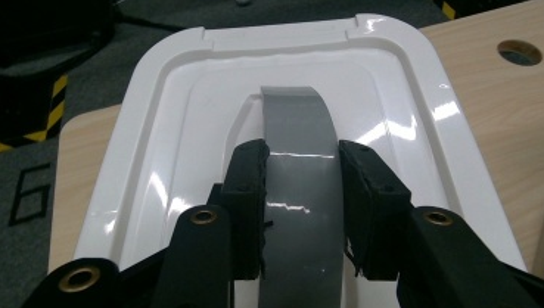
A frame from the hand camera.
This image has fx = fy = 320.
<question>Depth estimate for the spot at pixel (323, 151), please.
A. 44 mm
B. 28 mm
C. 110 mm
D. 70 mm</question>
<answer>C</answer>
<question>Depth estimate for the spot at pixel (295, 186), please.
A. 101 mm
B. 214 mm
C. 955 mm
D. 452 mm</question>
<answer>A</answer>
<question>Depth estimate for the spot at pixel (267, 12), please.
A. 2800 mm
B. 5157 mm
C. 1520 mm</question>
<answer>C</answer>
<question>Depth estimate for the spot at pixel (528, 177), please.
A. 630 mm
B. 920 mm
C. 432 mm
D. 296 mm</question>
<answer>D</answer>
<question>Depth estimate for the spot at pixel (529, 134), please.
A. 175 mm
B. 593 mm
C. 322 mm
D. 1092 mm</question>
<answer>C</answer>
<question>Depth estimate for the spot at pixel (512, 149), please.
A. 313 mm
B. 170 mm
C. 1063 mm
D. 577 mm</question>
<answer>A</answer>
